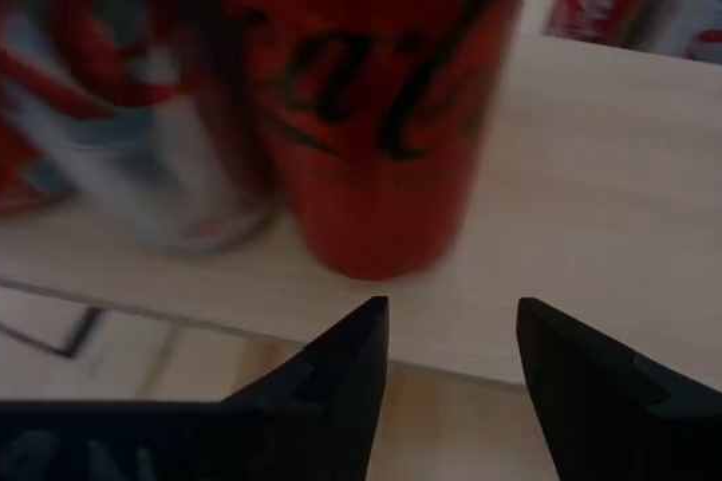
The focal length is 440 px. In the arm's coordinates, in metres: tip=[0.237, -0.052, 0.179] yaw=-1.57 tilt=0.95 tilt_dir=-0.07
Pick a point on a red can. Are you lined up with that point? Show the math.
Red can: at (374, 126)
Where the gripper would land if lowered vertically: (434, 375)
Offset right in the picture ~ -0.023 m
Offset up in the picture ~ 0.025 m
Picture right, in the arm's axes = (cos(yaw), sin(yaw)) = (cos(-1.57), sin(-1.57)) = (0.001, -1.000)
Picture up, in the arm's axes = (-sin(yaw), cos(yaw)) = (1.000, 0.001)
Move = offset right * picture right + offset up * picture up = -0.023 * (0.001, -1.000) + 0.025 * (1.000, 0.001) = (0.025, 0.023) m
Target = tip + move = (0.237, -0.052) + (0.025, 0.023) = (0.262, -0.029) m
Length of the move = sqrt(0.025**2 + 0.023**2) = 0.034 m
Lined up (within 0.02 m)? 0.034 >= 0.02, so no
